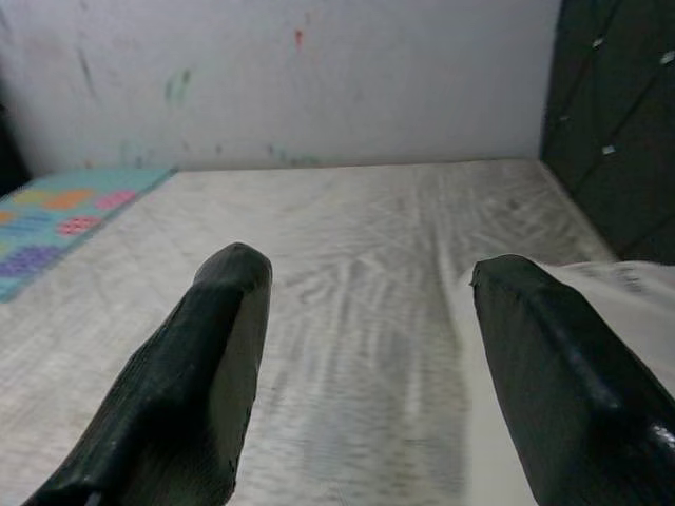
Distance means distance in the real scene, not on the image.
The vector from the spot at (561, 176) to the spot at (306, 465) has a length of 944 millimeters.
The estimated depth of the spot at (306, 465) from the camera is 534 millimeters.
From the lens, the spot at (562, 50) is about 1068 millimeters away.
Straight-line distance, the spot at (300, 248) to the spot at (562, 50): 817 millimeters.
